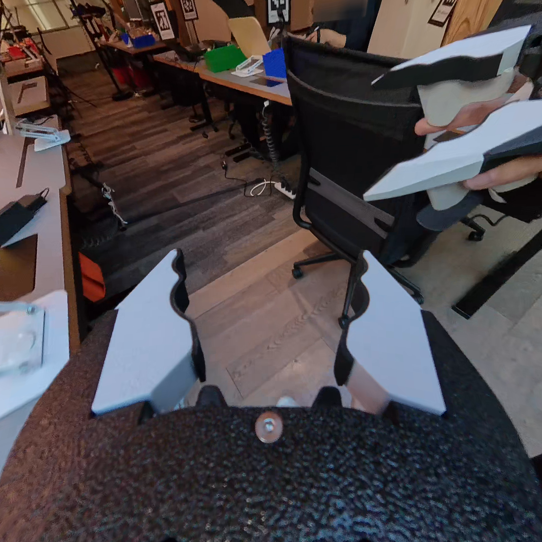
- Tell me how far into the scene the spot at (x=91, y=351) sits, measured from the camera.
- 7.0 centimeters
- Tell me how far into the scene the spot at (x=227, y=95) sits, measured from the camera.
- 181.4 centimeters
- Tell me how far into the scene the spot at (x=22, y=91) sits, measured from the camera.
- 183.3 centimeters
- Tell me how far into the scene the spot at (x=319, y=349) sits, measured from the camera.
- 109.3 centimeters
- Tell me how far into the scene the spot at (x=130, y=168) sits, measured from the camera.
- 258.5 centimeters
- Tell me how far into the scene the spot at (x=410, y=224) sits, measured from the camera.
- 70.1 centimeters
